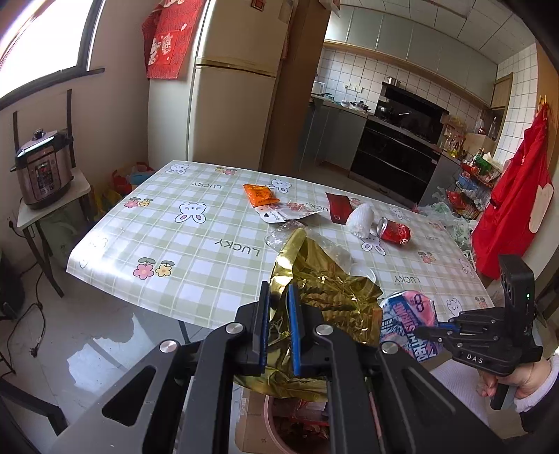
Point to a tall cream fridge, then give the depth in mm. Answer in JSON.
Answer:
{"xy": [234, 87], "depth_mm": 726}

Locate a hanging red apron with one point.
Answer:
(516, 206)

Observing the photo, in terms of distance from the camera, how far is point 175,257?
0.380 m

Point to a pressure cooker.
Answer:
(43, 167)

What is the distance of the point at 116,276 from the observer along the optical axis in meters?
0.309

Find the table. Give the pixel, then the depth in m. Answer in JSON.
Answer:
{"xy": [196, 258], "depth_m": 0.390}

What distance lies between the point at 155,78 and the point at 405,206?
2525mm

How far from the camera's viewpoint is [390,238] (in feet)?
1.773

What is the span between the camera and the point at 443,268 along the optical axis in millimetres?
523

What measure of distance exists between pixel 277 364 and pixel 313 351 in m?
0.041

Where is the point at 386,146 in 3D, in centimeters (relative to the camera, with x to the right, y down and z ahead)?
(117.0, -92.9, 198.2)

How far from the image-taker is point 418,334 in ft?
0.654

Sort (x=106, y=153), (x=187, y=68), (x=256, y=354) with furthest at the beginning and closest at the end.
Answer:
1. (x=106, y=153)
2. (x=187, y=68)
3. (x=256, y=354)

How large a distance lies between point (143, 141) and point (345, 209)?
1.241m

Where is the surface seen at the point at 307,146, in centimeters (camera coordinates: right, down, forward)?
(26.5, -75.5, 178.2)

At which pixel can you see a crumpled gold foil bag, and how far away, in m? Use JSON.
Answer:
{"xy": [314, 297], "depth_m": 0.128}

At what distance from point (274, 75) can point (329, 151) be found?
1.625 meters

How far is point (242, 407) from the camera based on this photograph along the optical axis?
46.8 centimetres

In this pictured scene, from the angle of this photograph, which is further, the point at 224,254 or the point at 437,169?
the point at 437,169

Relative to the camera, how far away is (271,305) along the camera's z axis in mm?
115

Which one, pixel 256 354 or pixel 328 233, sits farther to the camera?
pixel 328 233

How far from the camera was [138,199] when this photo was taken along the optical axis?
49.8 cm
